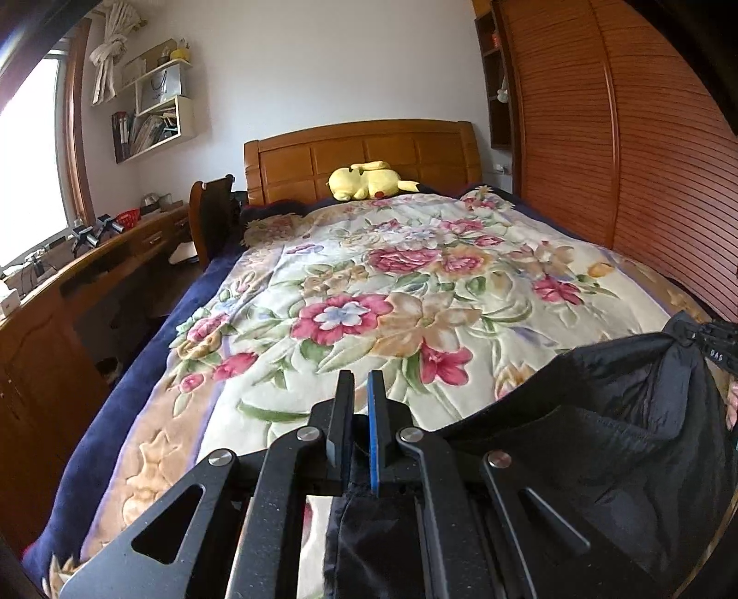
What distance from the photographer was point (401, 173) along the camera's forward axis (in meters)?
1.443

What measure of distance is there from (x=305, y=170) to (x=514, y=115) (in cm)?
117.7

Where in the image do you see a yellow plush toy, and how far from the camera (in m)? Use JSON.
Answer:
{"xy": [364, 180], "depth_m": 1.295}

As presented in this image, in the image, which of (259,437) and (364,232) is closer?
(259,437)

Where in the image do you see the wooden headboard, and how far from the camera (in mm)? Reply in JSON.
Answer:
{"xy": [360, 152], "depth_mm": 1390}

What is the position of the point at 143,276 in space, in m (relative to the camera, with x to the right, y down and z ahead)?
(-1.022, -0.153, 1.028)

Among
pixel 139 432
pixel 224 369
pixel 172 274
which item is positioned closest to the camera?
pixel 139 432

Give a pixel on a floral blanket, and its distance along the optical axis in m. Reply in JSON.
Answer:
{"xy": [392, 286], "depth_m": 0.647}

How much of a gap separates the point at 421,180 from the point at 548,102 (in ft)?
2.796

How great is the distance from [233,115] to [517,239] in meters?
1.633

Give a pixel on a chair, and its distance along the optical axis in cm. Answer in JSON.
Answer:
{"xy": [212, 202], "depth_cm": 94.9}

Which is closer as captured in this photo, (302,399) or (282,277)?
(302,399)

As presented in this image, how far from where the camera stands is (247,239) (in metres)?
1.097

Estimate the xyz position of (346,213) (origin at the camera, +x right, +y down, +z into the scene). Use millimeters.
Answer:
(-71, -431, 1221)

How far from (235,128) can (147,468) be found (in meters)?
1.718

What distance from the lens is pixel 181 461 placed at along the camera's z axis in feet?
0.923

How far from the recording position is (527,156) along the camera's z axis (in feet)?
3.652

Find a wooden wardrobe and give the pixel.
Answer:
(622, 161)

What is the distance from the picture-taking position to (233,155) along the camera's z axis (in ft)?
4.534

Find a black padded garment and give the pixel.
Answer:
[599, 442]

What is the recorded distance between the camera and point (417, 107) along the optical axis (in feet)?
4.436

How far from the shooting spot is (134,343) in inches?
33.92

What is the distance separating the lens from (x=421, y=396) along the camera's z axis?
0.364m
